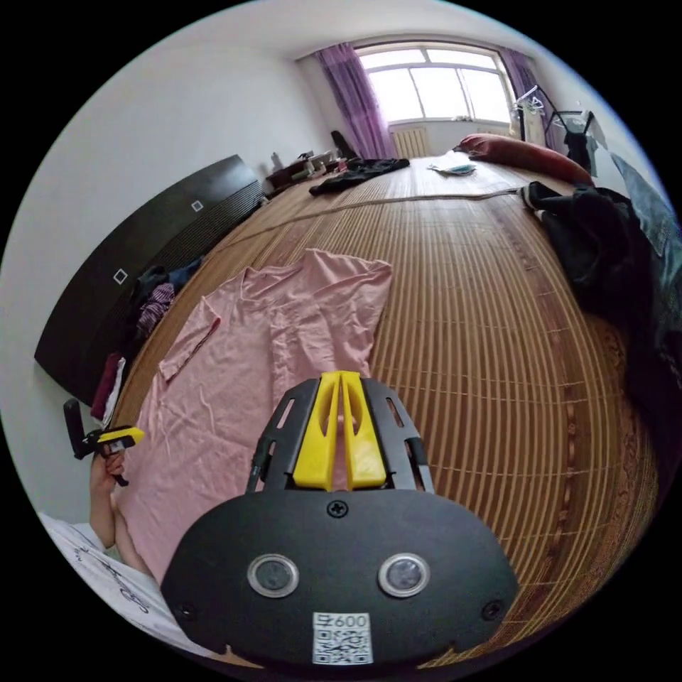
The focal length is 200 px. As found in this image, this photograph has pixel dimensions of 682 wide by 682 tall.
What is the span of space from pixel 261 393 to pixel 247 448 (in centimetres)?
13.4

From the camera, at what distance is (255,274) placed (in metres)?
0.813

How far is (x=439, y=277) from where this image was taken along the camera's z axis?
474 millimetres

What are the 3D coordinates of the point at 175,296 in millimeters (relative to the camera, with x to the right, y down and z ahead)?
(-1339, -459, 1308)

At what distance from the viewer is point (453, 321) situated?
0.395 m

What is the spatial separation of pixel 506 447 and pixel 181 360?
1053mm

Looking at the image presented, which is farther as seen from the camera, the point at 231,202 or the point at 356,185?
the point at 231,202

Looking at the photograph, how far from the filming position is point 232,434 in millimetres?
424

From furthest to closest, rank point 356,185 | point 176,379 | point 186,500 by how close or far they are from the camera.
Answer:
point 356,185 > point 176,379 > point 186,500

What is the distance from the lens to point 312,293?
587 millimetres

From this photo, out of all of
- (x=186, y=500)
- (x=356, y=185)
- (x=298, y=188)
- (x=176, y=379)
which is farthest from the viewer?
(x=298, y=188)

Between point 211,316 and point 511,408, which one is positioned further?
point 211,316

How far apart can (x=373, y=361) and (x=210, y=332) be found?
2.189 feet

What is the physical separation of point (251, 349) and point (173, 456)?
0.434m

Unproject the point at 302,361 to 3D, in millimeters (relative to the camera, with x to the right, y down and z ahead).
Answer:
(-80, 23, 464)

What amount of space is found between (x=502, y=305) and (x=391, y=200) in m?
0.807

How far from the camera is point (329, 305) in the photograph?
53.2 centimetres

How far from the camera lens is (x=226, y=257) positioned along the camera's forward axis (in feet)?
4.015

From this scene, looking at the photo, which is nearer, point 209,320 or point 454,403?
point 454,403

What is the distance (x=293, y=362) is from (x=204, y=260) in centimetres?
187.0

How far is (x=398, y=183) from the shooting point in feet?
3.256

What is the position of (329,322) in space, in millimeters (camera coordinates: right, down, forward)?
(-18, -73, 500)

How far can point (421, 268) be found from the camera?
510mm
